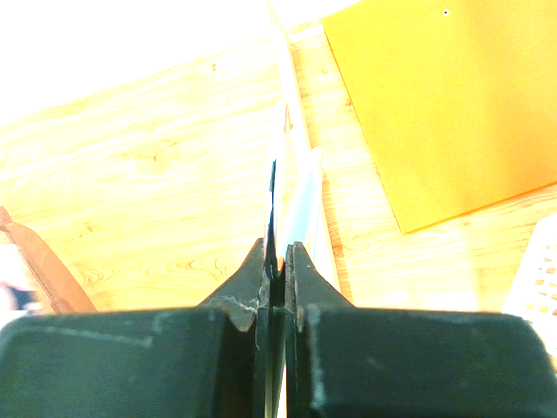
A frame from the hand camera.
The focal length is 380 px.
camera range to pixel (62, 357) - 3 cm
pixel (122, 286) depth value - 57 cm
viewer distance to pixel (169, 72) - 62 cm
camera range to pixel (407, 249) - 46 cm
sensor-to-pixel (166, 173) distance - 59 cm
